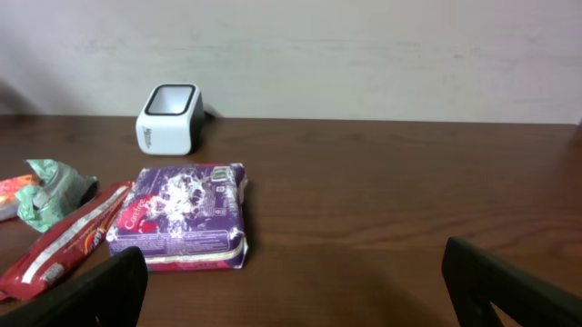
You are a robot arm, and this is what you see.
> To find the red snack bar in a copy of this photo rotated 180 degrees, should you look on the right or left?
Options: right | left
right
> If you covered the left half of this photo with your hand, would most of the teal packet @ (51,199) still be visible?
Options: yes | no
no
> Was the camera aimed too far left to have the red snack bar centred?
Options: no | yes
no
